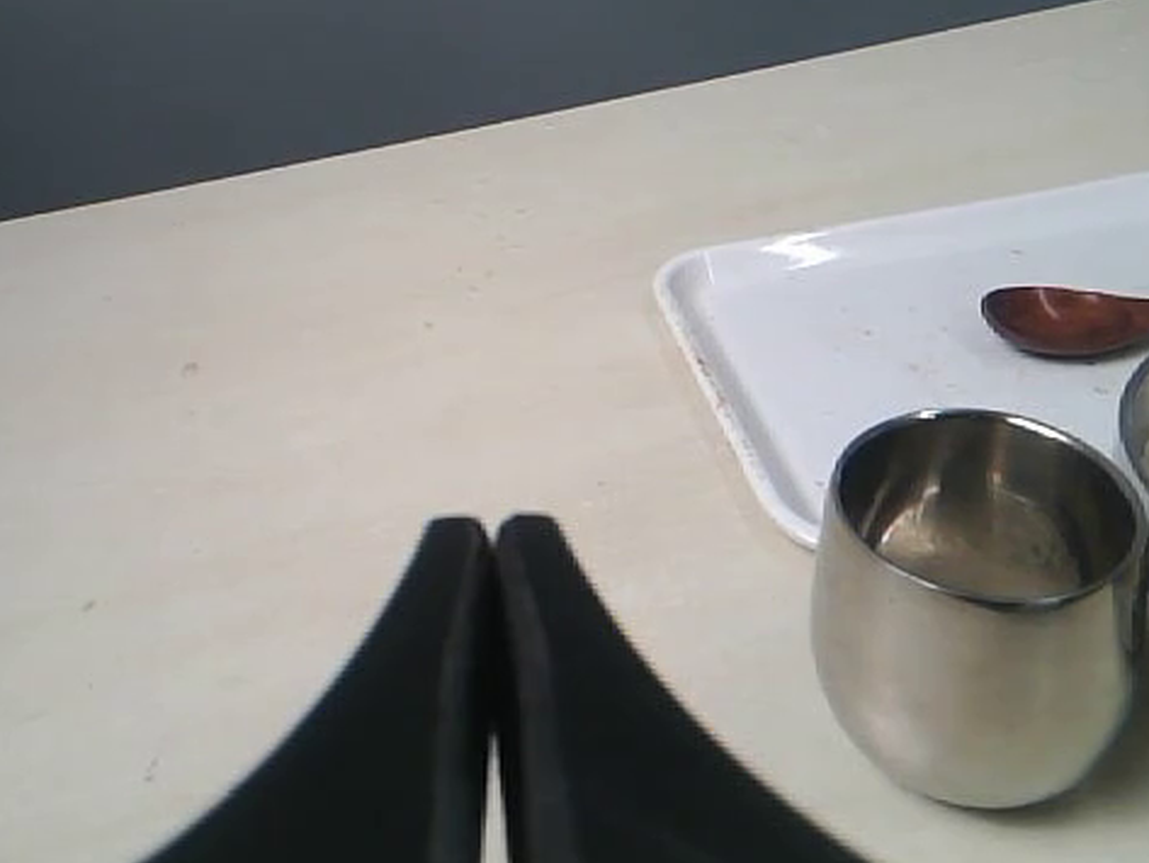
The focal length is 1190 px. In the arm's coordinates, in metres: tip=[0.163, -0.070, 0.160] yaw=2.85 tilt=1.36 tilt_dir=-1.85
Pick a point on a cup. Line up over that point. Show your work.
Cup: at (980, 601)
Where the gripper would land: below the picture
Error right in the picture ≈ 0.102 m
Error up in the picture ≈ 0.107 m
Picture right, in the arm's axes = (cos(yaw), sin(yaw)) = (cos(2.85), sin(2.85)) = (-0.958, 0.287)
Picture up, in the arm's axes = (-sin(yaw), cos(yaw)) = (-0.287, -0.958)
Move = error right · picture right + error up · picture up = 0.102 · (-0.958, 0.287) + 0.107 · (-0.287, -0.958) = (-0.128, -0.073) m
New position = tip + move = (0.163, -0.070) + (-0.128, -0.073) = (0.035, -0.143) m
Length of the move = √((-0.128)² + (-0.073)²) = 0.147 m
Already lined up (within 0.02 m)? 0.147 ≥ 0.02, so no
